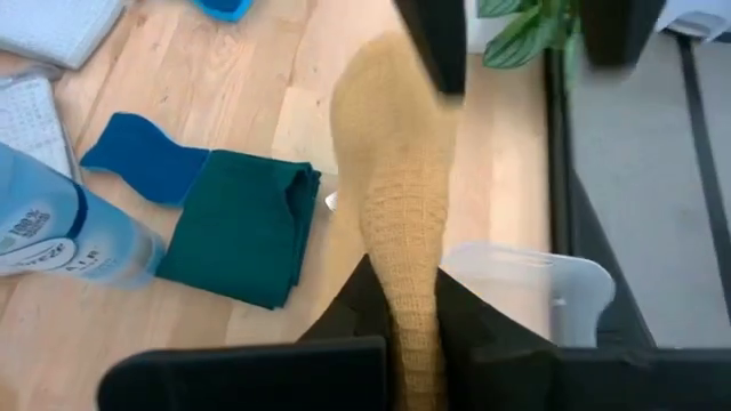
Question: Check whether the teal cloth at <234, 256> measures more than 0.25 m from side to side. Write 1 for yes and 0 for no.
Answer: 0

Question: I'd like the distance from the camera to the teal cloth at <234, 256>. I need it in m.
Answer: Estimated at 0.329 m.

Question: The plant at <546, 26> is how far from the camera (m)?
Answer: It's roughly 0.358 m from the lens.

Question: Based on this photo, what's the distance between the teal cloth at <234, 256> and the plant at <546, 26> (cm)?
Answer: About 36.7 cm apart.

